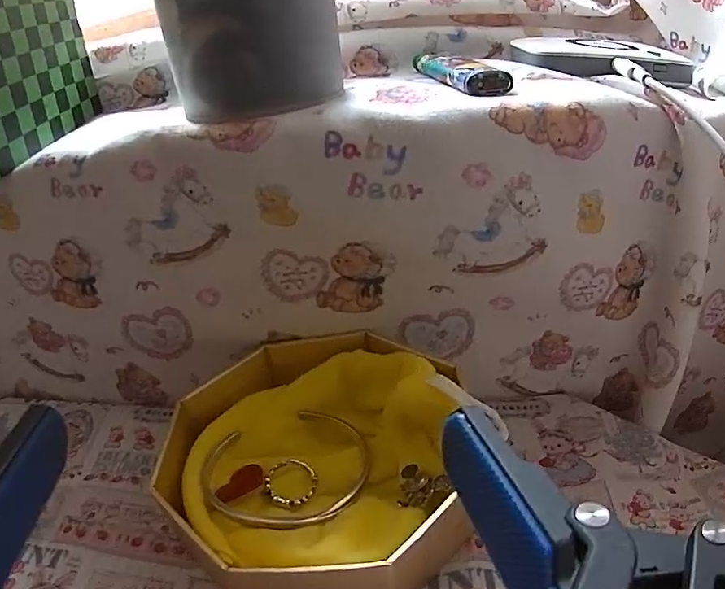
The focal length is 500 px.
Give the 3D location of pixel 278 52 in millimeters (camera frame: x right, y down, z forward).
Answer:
(-30, -96, 180)

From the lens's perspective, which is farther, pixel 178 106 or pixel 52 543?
pixel 178 106

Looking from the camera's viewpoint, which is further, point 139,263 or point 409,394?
point 139,263

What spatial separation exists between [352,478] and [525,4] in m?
0.27

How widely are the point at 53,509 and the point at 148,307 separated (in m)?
0.11

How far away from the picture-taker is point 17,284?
0.681 feet

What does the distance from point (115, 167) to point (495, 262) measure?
0.16 m

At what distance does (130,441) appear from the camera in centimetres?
22.3

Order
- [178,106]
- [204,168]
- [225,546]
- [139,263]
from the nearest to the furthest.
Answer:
[225,546] → [204,168] → [139,263] → [178,106]

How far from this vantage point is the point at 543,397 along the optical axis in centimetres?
24.7

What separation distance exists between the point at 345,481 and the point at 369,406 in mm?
37

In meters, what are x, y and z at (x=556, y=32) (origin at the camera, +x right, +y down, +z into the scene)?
(0.122, -0.148, 0.250)

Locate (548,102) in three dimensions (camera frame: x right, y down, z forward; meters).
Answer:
(0.075, -0.071, 0.174)

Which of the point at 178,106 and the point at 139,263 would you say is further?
the point at 178,106

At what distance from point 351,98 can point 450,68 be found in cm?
4.8

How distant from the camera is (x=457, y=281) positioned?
0.21 metres

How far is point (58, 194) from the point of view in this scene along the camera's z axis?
18.4 centimetres

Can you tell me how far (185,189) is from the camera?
188 millimetres

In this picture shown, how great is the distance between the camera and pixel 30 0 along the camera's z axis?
0.587 feet

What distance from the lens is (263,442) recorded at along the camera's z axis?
0.20m

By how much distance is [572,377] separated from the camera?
0.24 m

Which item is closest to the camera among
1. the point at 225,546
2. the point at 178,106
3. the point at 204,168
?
the point at 225,546

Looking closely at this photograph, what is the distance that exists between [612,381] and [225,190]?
8.62 inches
